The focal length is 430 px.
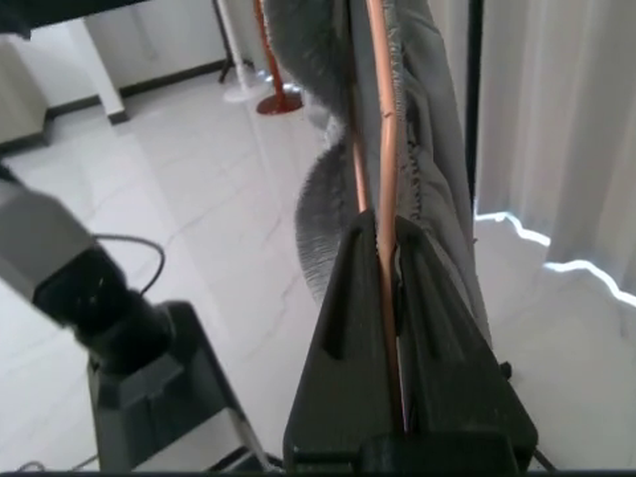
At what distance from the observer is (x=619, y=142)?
1125mm

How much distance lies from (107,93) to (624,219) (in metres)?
3.620

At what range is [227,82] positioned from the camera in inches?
144.89

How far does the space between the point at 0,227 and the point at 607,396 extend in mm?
1336

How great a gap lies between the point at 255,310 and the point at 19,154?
277.1cm

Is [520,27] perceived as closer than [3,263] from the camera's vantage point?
No

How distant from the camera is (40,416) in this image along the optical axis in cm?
135.1

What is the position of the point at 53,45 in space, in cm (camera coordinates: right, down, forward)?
(-203.6, -149.2, 341.6)

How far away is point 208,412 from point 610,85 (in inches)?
47.69

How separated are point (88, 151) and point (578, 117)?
3014 mm

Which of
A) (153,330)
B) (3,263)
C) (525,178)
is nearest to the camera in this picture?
(3,263)

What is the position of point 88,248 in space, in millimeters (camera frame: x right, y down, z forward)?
(-232, 10, 448)

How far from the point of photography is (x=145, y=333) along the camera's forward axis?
1.710 ft

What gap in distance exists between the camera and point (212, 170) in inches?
97.79

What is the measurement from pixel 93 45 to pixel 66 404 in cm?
299.9

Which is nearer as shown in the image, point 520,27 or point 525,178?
point 520,27

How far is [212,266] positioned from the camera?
181.4 centimetres

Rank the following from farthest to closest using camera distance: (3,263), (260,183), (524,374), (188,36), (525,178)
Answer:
1. (188,36)
2. (260,183)
3. (525,178)
4. (524,374)
5. (3,263)

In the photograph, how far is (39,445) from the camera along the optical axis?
1.273 meters

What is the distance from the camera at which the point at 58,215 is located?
45.3cm

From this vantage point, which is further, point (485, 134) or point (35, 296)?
point (485, 134)

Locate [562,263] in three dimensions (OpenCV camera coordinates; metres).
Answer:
(0.861, 0.085, 1.449)

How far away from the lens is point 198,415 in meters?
0.471
